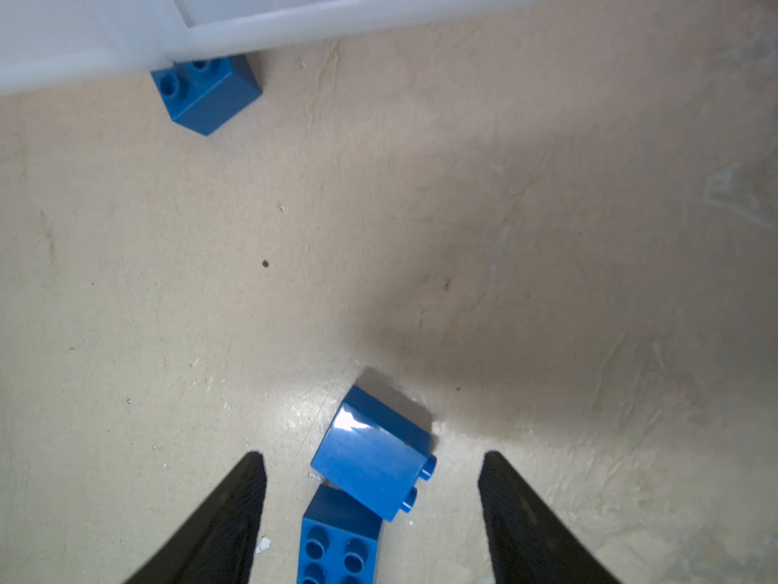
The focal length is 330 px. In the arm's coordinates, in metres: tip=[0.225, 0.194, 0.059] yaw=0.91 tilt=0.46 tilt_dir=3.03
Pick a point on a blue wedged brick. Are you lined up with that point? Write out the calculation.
Blue wedged brick: pixel (341, 528)
Spot straight below the gripper: (393, 414)
Offset right in the image ≈ -0.019 m
Offset up in the image ≈ -0.043 m
Image right, in the arm's axes = (cos(yaw), sin(yaw)) = (cos(0.91), sin(0.91)) = (0.614, 0.790)
Image up, in the arm's axes = (-sin(yaw), cos(yaw)) = (-0.790, 0.614)
Move = offset right * image right + offset up * image up = -0.019 * (0.614, 0.790) + (-0.043) * (-0.790, 0.614) = (0.022, -0.041) m
New position = tip + move = (0.225, 0.194) + (0.022, -0.041) = (0.247, 0.153) m
Distance to move = sqrt(0.022^2 + (-0.041)^2) = 0.047 m
Lined up (within 0.02 m)? 0.047 >= 0.02, so no
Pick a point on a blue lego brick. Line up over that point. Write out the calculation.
Blue lego brick: pixel (373, 457)
Spot straight below the gripper: (393, 414)
Offset right in the image ≈ -0.007 m
Offset up in the image ≈ -0.014 m
Image right, in the arm's axes = (cos(yaw), sin(yaw)) = (cos(0.91), sin(0.91)) = (0.614, 0.790)
Image up, in the arm's axes = (-sin(yaw), cos(yaw)) = (-0.790, 0.614)
Move = offset right * image right + offset up * image up = -0.007 * (0.614, 0.790) + (-0.014) * (-0.790, 0.614) = (0.007, -0.014) m
New position = tip + move = (0.225, 0.194) + (0.007, -0.014) = (0.232, 0.180) m
Distance to move = sqrt(0.007^2 + (-0.014)^2) = 0.016 m
Lined up to begin with (within 0.02 m)? 0.016 < 0.02, so yes
